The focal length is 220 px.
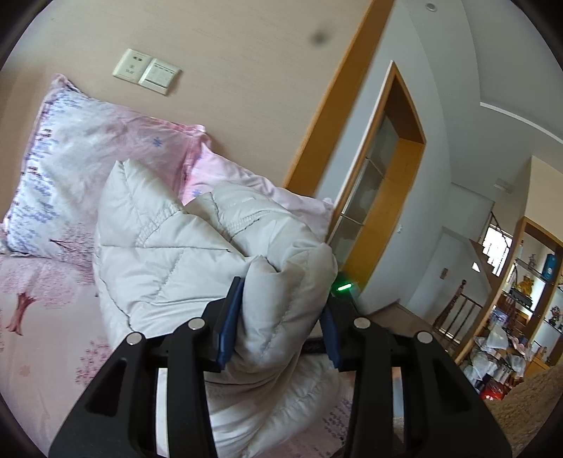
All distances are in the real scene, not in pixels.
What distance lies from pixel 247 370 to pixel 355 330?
52 mm

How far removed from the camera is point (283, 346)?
0.09 m

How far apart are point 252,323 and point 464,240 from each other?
5.27 metres

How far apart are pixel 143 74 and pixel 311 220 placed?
691mm

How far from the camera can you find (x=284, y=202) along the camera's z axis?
24.80 inches

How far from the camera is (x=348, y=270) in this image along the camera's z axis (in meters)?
2.00

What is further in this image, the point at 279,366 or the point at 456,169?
the point at 456,169

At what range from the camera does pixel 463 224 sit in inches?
137.04

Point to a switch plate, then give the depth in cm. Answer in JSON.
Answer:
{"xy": [148, 72], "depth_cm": 36.7}

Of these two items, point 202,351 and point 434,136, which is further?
point 434,136

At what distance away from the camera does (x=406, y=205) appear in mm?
1815

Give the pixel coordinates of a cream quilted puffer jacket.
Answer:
[168,261]

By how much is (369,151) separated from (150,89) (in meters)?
1.62

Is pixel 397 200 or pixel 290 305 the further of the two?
pixel 397 200

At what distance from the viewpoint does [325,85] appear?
0.72m

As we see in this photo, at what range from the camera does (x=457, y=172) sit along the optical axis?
2.90 m

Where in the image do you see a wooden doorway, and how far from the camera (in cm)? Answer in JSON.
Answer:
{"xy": [383, 197], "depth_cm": 184.9}

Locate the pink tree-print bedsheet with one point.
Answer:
(35, 317)

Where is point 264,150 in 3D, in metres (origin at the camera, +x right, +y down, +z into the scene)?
(-0.055, -0.269, 0.693)

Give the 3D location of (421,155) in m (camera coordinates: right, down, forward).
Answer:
(1.329, -0.703, 1.637)

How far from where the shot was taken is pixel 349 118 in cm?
87.2
